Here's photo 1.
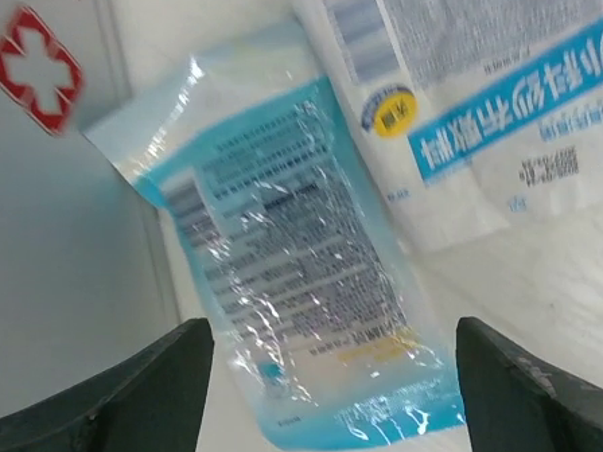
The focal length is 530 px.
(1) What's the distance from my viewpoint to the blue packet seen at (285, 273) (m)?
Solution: 0.218 meters.
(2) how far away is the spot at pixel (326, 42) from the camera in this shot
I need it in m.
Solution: 0.180 meters.
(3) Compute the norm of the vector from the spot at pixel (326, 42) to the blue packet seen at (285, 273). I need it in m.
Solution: 0.091 meters.
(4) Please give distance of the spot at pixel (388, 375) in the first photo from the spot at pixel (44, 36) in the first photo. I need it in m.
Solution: 0.186 meters.
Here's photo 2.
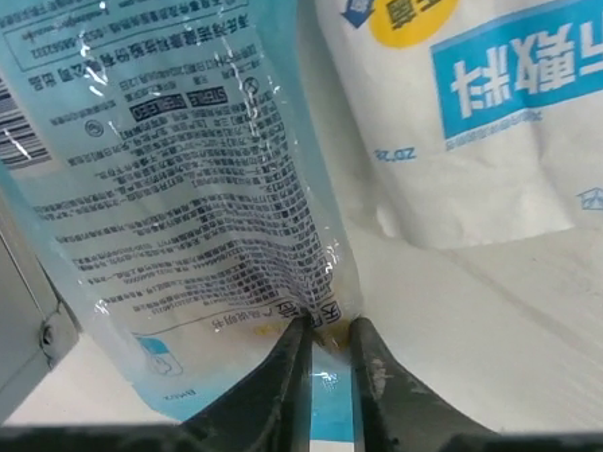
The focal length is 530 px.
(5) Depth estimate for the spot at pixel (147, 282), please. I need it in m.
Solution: 0.140 meters.
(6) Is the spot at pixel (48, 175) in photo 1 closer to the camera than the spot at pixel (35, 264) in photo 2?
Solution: Nope.
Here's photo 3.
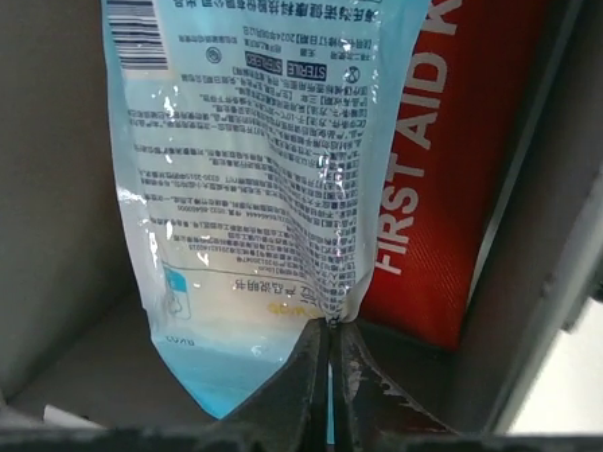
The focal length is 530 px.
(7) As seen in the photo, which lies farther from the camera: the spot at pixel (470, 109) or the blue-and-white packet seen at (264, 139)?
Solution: The spot at pixel (470, 109).
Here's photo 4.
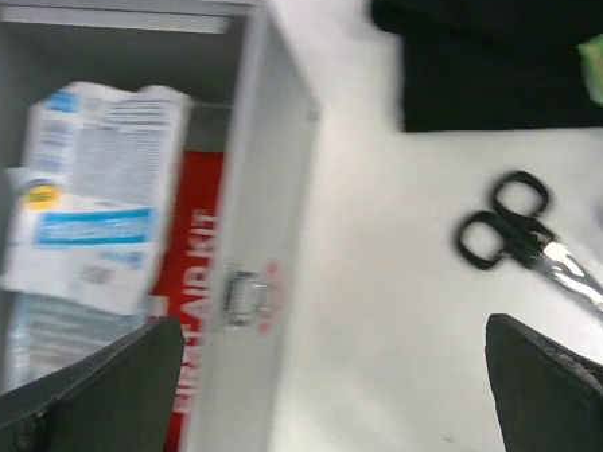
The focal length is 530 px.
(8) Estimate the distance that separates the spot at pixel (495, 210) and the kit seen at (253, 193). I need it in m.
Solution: 0.150 meters.
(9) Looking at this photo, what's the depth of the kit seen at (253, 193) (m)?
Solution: 0.233 meters.
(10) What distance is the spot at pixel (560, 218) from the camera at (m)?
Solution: 0.292 meters.
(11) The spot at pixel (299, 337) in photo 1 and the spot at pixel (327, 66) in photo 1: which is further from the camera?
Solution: The spot at pixel (299, 337) in photo 1.
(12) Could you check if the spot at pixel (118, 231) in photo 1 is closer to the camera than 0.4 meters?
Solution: Yep.
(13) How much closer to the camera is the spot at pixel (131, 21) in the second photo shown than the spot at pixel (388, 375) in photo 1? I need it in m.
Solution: 0.114 meters.
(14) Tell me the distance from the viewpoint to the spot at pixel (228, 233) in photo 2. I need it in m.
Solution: 0.132 meters.
